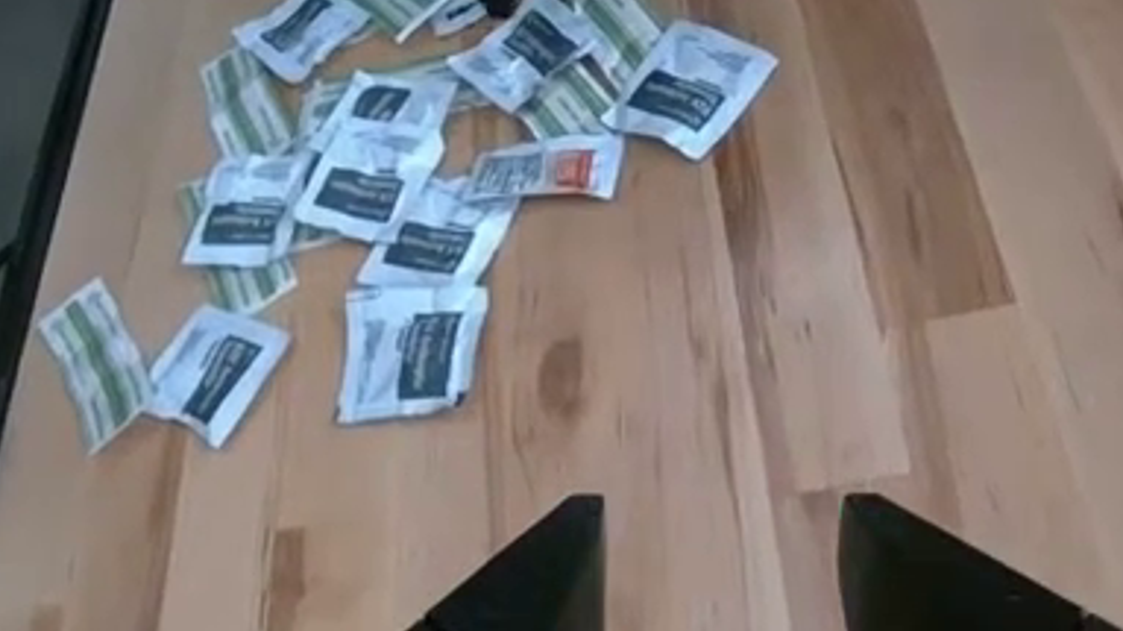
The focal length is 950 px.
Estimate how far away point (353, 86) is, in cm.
42.8
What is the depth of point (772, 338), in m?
0.319
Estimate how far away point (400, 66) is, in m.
0.429
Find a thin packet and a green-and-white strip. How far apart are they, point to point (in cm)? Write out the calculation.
Thin packet: pixel (221, 356), depth: about 37.7 cm
Green-and-white strip: pixel (83, 327), depth: about 40.7 cm
Offset in the image plane: about 7.5 cm
Depth offset = 40.7 - 37.7 = 3.0 cm
Total distance = sqrt(offset in the image plane^2 + depth offset^2) = sqrt(7.5^2 + 3.0^2) = 8.1 cm
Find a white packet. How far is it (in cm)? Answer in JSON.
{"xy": [702, 74], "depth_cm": 37.7}
